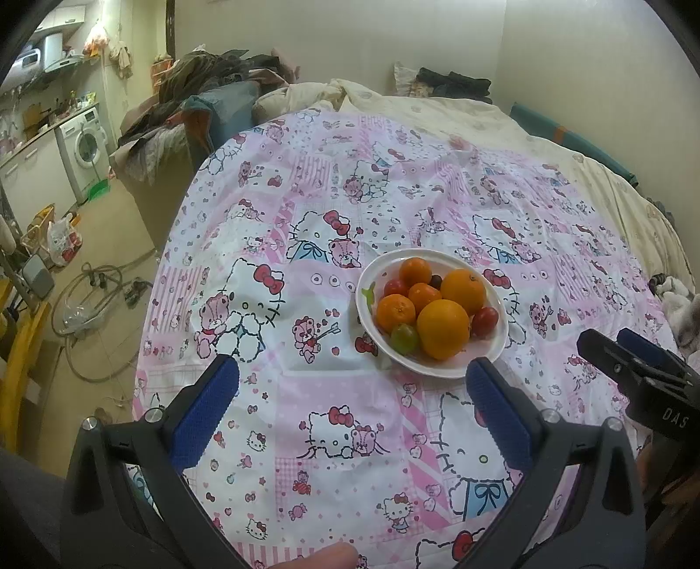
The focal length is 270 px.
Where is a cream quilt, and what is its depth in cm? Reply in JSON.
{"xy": [438, 110], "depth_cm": 108.4}
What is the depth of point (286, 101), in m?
0.728
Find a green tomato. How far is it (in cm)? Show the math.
Position in the image: (404, 337)
Opposite edges: (390, 344), (417, 335)
Apparent span = √((417 - 390)² + (344 - 335)²) = 28 px
True span ≈ 2.9 cm
Distance = focal length · true span / apparent span = 270 · 2.9 / 28 = 28.0 cm
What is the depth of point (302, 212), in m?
0.437
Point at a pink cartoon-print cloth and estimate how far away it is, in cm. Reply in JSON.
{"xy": [332, 438], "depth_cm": 21.0}
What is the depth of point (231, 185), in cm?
42.7
